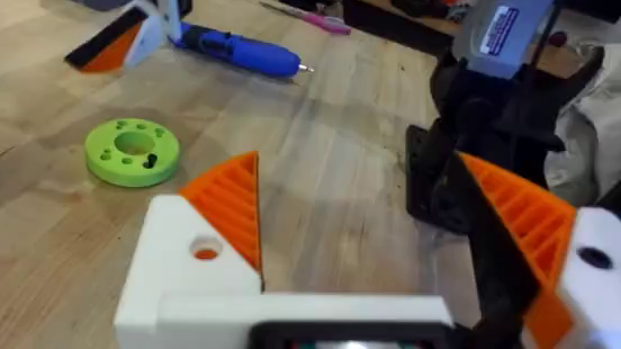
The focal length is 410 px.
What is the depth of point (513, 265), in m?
0.12
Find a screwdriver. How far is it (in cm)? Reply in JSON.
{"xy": [259, 56], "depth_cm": 60.7}
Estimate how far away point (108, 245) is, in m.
0.32
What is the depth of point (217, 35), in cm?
61.3
